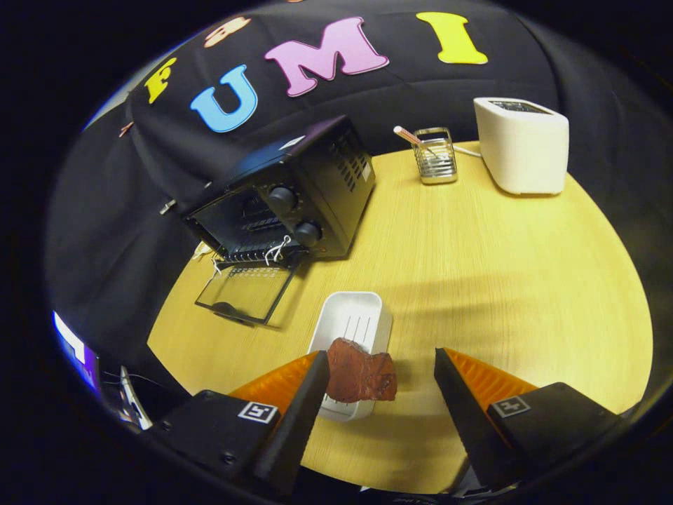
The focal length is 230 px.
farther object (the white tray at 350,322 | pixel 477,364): the white tray at 350,322
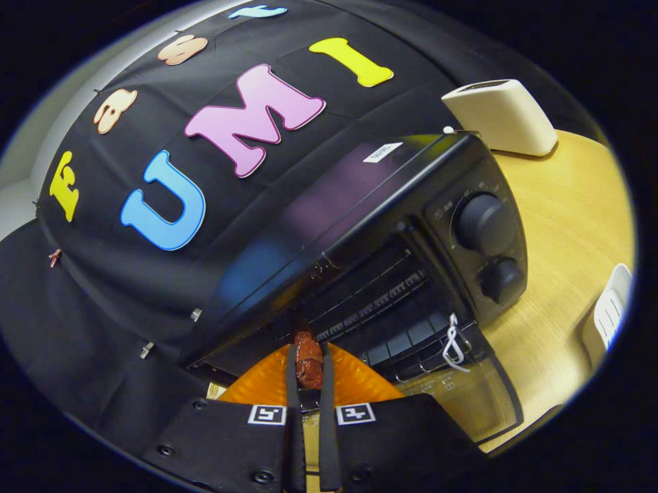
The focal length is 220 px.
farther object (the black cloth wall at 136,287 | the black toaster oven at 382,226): the black cloth wall
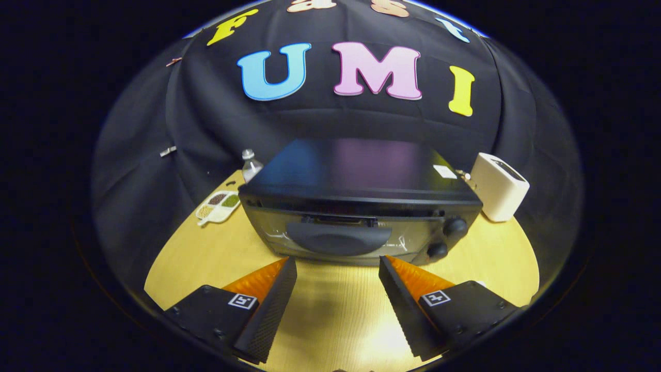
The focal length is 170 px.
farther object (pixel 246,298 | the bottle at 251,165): the bottle at 251,165
